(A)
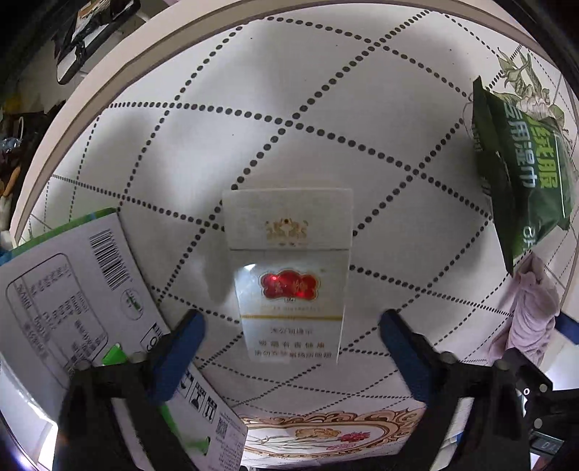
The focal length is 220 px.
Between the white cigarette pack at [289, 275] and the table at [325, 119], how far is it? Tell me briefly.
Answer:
It comes to 6.3 cm.
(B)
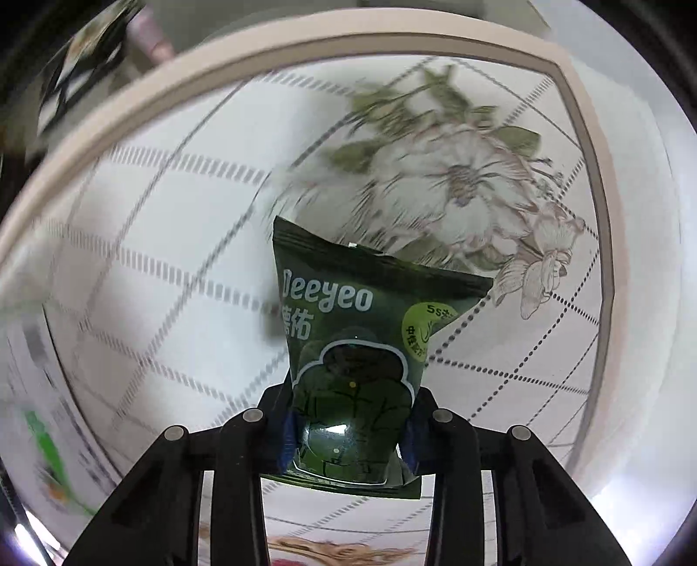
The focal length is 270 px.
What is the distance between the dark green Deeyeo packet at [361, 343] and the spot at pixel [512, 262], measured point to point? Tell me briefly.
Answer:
That's roughly 8.0 cm.
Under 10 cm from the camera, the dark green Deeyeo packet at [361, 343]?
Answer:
Yep.
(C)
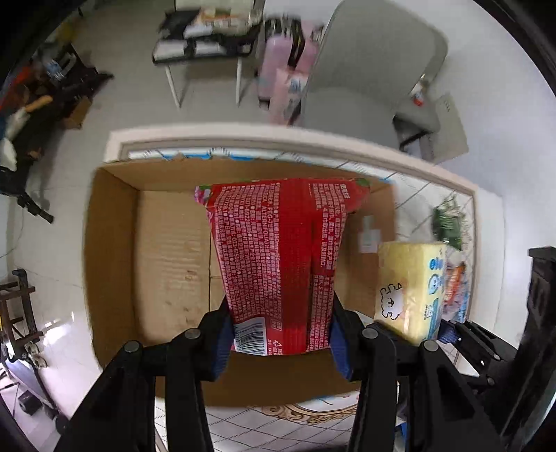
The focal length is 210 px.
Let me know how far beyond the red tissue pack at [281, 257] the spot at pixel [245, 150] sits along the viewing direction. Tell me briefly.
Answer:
About 18.9 cm.
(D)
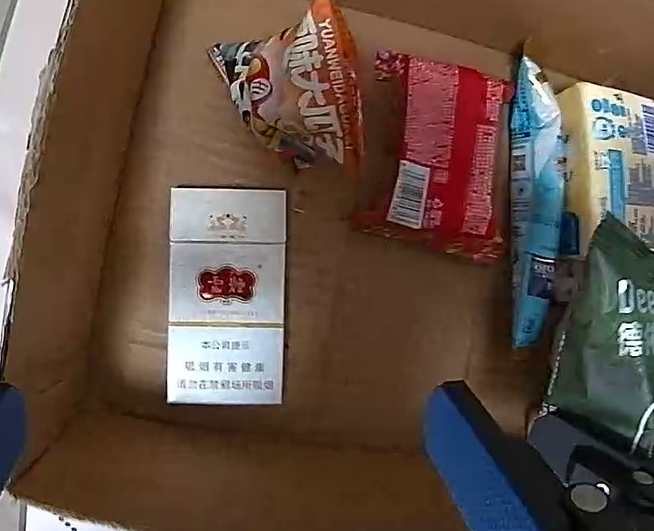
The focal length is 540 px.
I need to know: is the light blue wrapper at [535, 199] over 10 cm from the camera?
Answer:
Yep.
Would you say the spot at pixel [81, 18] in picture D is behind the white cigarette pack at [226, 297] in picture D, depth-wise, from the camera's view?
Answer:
Nope.
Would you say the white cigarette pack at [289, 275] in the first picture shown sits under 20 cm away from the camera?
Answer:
Yep.
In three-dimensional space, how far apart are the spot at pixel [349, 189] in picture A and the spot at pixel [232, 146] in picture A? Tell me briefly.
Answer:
It's about 4.6 cm.
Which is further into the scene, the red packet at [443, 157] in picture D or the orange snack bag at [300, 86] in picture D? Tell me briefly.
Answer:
The red packet is more distant.
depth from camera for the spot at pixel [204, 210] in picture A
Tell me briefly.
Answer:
I'd say 8.7 cm.
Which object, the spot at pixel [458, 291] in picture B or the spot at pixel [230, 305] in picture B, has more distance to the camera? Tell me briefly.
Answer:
The spot at pixel [230, 305] in picture B is further.
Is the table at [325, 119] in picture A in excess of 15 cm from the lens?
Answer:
Nope.
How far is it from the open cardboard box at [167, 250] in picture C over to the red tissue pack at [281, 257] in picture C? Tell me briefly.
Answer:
Close to 21.7 cm.
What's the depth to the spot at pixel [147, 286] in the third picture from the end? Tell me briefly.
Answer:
Roughly 9.4 cm.
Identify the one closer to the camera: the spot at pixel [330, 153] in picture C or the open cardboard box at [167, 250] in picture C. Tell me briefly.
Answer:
The open cardboard box at [167, 250] in picture C is nearer the lens.
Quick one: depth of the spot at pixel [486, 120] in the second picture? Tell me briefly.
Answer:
8.7 cm, roughly.
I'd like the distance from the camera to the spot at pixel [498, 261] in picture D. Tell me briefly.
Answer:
Roughly 28.8 cm.
